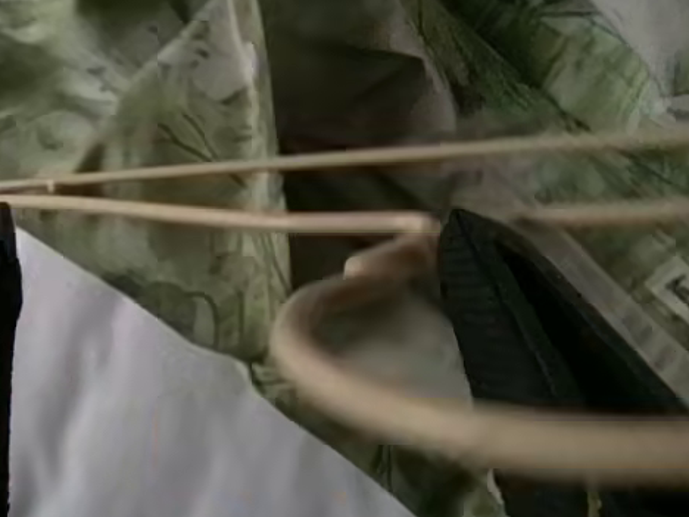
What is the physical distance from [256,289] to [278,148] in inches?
2.09

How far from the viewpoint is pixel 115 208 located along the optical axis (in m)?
0.340

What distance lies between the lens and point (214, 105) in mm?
347

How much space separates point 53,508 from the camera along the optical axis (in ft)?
1.404

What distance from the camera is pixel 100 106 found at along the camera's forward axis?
35.1cm

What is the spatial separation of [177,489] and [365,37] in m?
0.214

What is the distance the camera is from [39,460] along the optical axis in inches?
16.65

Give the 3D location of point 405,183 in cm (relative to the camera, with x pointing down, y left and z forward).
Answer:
(-2.8, -2.0, 35.9)

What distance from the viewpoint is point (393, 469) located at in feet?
1.165

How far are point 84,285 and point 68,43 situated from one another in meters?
0.111

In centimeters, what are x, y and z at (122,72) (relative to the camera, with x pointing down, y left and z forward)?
(-7.0, 8.4, 34.9)

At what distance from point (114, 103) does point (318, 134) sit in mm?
78

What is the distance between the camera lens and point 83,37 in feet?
1.130

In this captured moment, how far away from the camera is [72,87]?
350 millimetres

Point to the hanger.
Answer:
(539,436)
